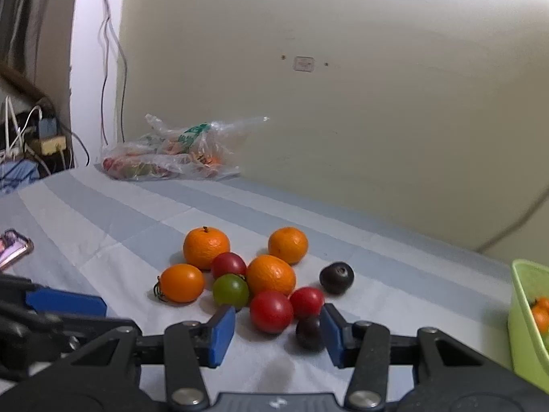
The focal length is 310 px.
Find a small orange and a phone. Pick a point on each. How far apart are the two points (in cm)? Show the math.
Small orange: pixel (286, 244), depth ~ 27.0 cm
Phone: pixel (13, 252), depth ~ 23.4 cm
Difference in the image plane ~ 28.8 cm
Depth difference = 27.0 - 23.4 = 3.6 cm
Straight-line distance = sqrt(difference in the image plane**2 + depth difference**2) = sqrt(28.8**2 + 3.6**2) = 29.0 cm
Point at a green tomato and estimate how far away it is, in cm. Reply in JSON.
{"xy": [230, 289], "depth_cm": 20.9}
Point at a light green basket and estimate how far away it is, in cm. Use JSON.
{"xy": [529, 280], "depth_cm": 20.9}
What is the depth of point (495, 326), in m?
0.21
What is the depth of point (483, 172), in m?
0.33
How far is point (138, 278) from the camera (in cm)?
24.1
